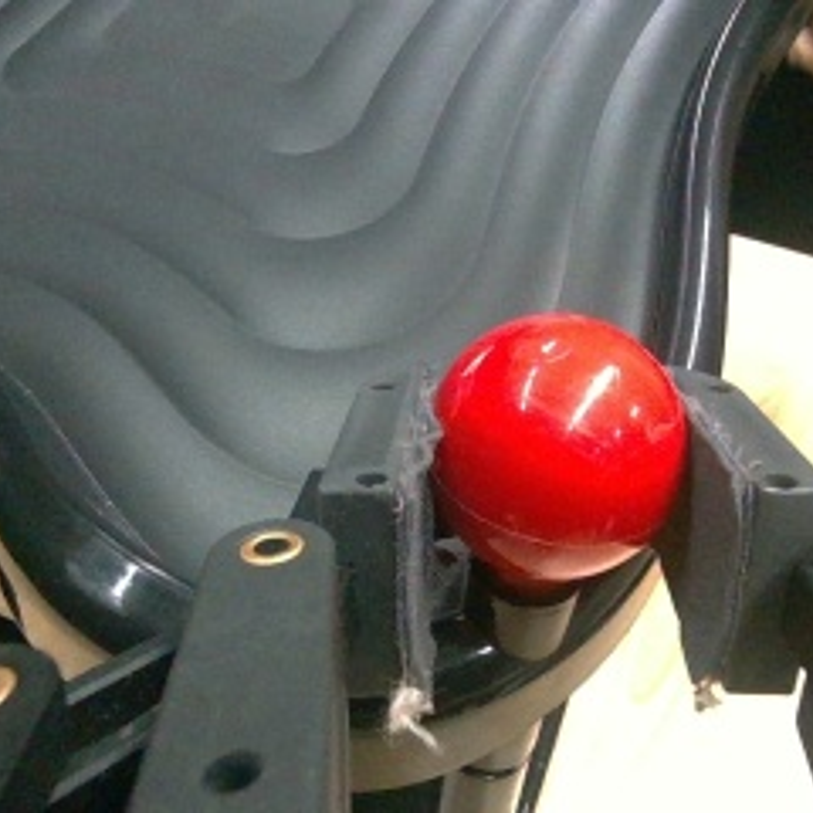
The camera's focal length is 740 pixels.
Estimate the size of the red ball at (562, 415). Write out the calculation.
Physical span ≈ 3.4 cm
Opposite edges: (562, 313), (562, 580)
Apparent span = 580 − 313 = 267 px
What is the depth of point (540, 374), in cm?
8.9
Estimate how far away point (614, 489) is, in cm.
8.4
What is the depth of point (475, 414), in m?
0.089
